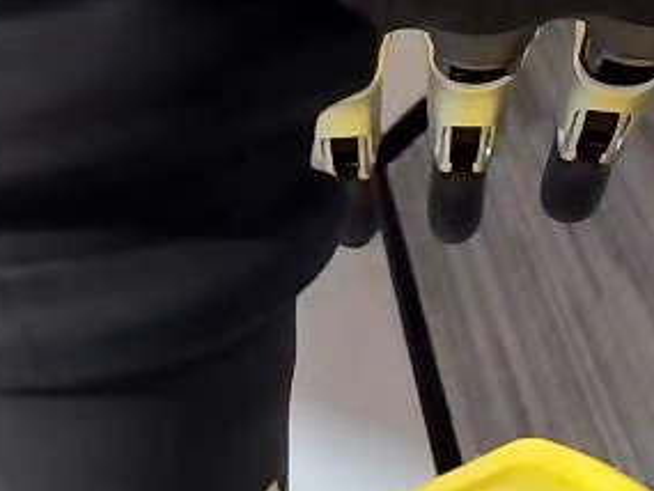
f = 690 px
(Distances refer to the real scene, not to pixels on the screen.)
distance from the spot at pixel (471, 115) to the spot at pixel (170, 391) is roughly 4.7 inches
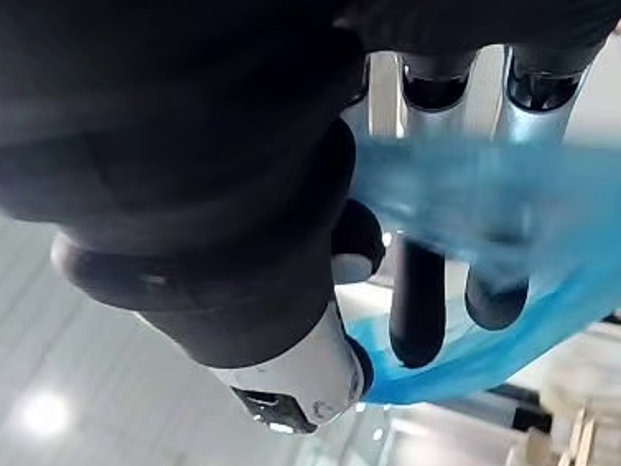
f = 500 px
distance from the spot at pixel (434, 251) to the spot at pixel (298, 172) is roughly 2.5 inches
